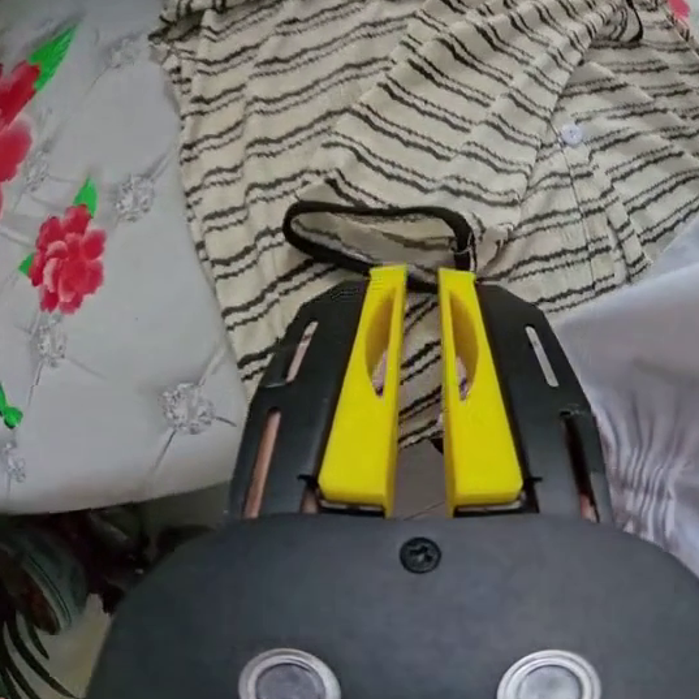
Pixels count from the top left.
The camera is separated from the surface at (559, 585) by 0.045 meters.
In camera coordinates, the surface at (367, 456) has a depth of 0.073 meters.
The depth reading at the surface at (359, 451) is 0.074 meters.
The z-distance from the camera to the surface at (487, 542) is 0.052 meters.
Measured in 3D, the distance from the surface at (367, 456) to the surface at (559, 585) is 0.042 meters.
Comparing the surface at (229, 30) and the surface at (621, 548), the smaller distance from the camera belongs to the surface at (621, 548).
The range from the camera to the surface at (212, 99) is 0.149 meters.
